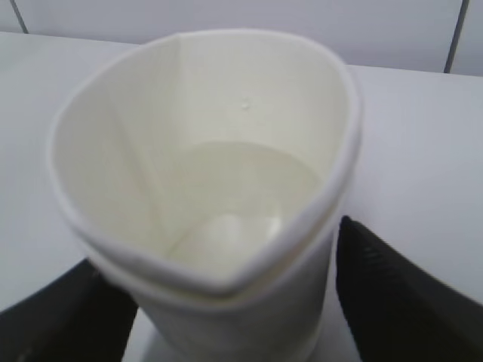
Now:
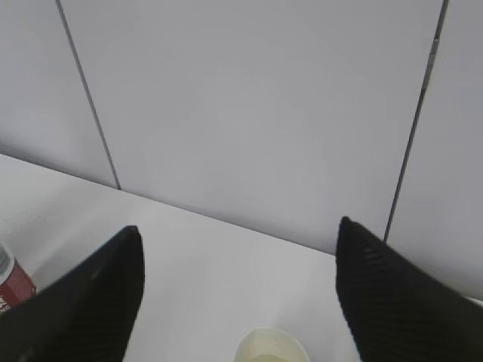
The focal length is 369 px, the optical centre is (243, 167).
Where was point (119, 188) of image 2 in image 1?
[26, 31]
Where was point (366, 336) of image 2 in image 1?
on the gripper
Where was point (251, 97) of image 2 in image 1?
out of view
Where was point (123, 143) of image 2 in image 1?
out of view
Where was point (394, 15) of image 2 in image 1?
out of view
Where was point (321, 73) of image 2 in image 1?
out of view
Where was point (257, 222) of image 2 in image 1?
hidden
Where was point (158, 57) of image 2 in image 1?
out of view
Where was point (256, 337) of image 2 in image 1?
[189, 69]
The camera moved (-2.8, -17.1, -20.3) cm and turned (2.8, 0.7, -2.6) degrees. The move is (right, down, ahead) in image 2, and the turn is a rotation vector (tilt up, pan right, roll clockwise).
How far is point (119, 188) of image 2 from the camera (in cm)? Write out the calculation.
Same point in image 1: (26, 31)
Lens distortion: small
Without the rotation = (26, 31) rotated by (-2.8, -0.7, 2.6) degrees = (30, 41)
Disparity in y = 41 - 188 = -147 px
Pixels from centre = 41 - 167 = -126 px
Depth = (focal length * move down - pixels from centre * move ahead) / disparity = (369 * (-17.1) - (-126) * (-20.3)) / (-147) = (-6309.9 - 2557.8) / (-147) = -8867.7 / (-147) = 60.3 cm
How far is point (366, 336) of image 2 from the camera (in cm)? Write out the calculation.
Same point in image 1: it moves with the camera, so can't triangulate
Depth: about 9.7 cm
